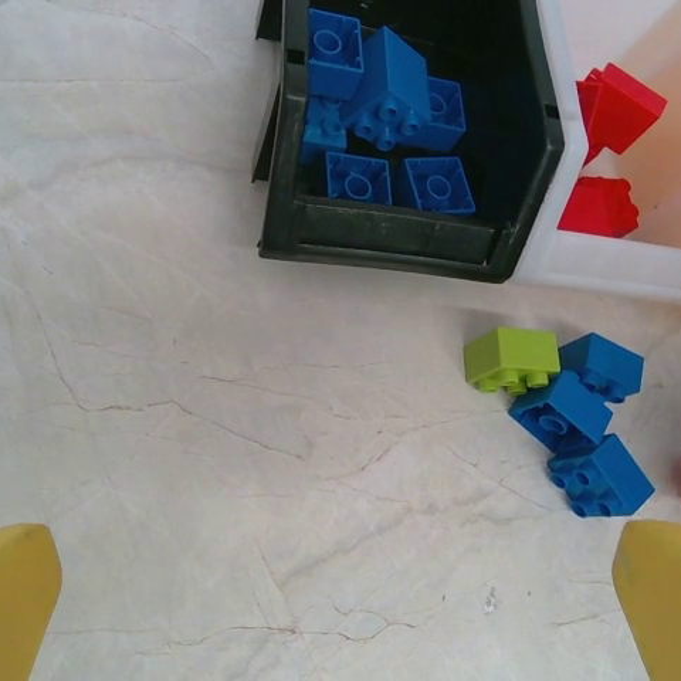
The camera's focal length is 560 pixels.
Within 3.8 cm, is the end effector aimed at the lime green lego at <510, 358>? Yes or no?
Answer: no
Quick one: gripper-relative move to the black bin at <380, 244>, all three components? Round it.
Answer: 2 cm to the right, 0 cm up and 17 cm forward from the fingertips.
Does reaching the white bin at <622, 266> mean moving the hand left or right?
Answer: That's right.
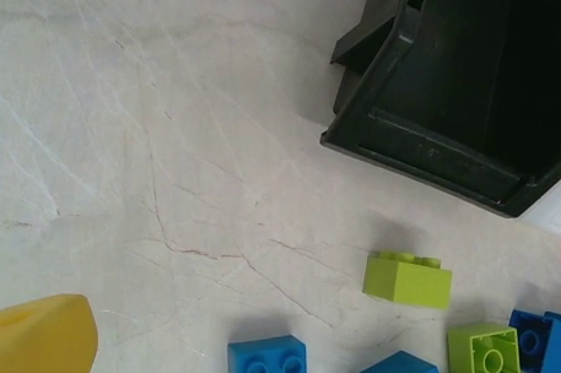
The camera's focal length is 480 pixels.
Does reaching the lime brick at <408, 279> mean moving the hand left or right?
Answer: That's right.
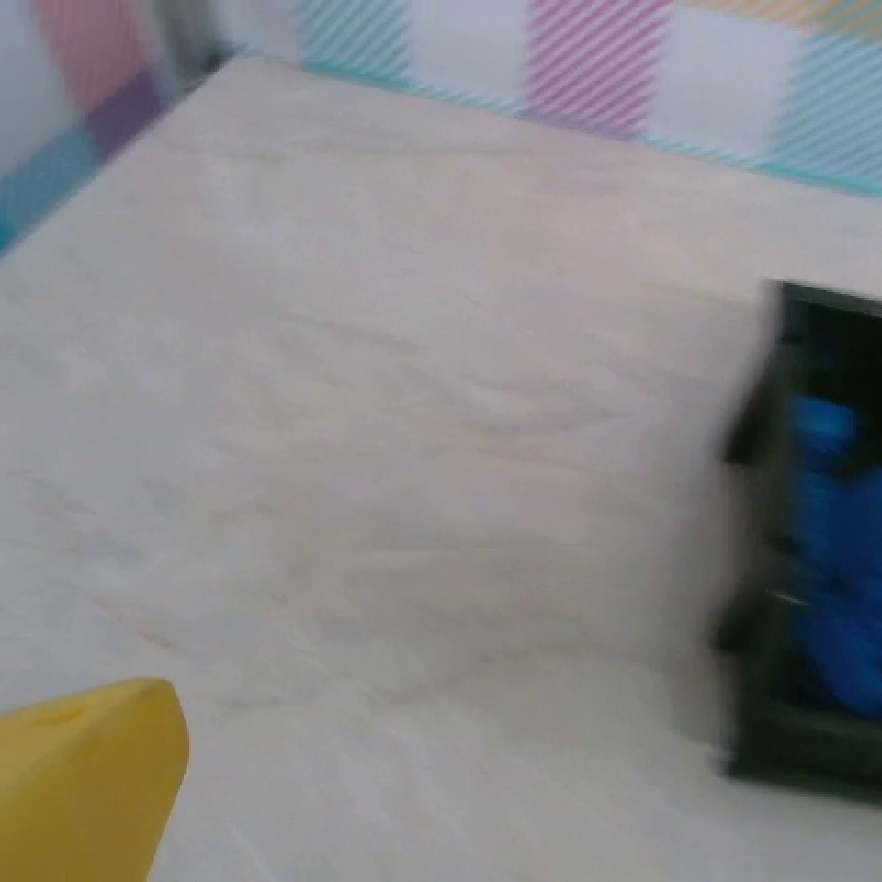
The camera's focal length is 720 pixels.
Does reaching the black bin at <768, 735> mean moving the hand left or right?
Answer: That's right.
